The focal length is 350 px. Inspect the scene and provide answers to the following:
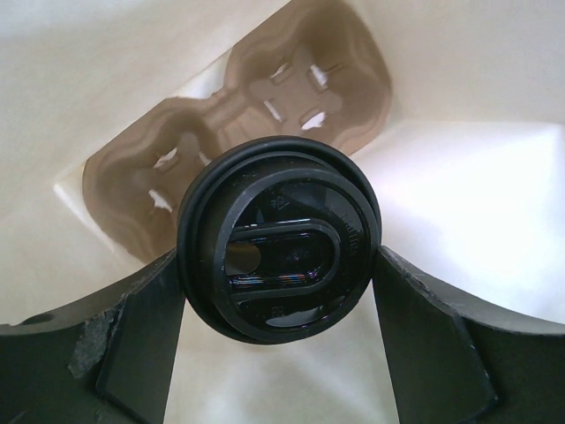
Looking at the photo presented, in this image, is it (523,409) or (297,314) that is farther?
(297,314)

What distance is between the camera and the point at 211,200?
12.7 cm

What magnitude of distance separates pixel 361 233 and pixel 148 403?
3.68 inches

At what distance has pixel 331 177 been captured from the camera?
0.129 m

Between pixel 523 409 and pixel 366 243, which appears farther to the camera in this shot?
pixel 366 243

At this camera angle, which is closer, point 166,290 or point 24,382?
point 24,382

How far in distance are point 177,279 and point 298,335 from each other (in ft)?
0.172

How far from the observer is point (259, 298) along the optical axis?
0.129m

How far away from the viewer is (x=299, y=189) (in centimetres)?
13.0

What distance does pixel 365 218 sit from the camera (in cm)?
13.5

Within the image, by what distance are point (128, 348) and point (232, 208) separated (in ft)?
0.173

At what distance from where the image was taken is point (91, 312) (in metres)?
0.080

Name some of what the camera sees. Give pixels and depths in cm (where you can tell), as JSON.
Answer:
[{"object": "carrier tray", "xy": [141, 189]}, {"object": "takeout coffee", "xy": [278, 238], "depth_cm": 12.9}]

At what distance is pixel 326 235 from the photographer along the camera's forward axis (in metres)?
0.132

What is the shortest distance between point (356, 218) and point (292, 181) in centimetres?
3.0

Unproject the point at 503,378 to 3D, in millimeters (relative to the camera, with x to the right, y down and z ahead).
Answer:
(40, 30, 61)

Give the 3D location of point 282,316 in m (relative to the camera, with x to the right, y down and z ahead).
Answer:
(-0.001, 0.041, 0.133)

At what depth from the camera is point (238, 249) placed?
0.417ft
